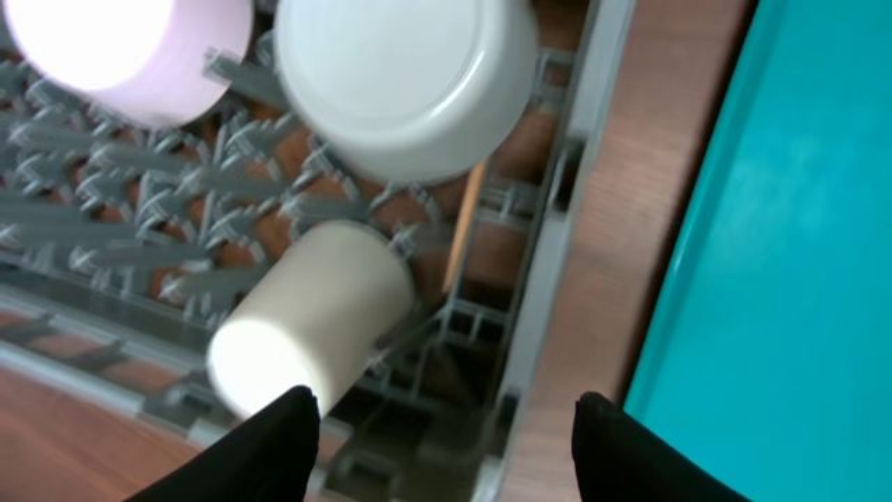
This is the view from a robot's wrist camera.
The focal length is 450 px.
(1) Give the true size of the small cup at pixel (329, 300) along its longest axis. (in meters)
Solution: 0.109 m
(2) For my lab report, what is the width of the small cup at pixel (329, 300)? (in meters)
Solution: 0.065 m
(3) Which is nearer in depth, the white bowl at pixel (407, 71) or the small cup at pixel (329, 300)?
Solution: the white bowl
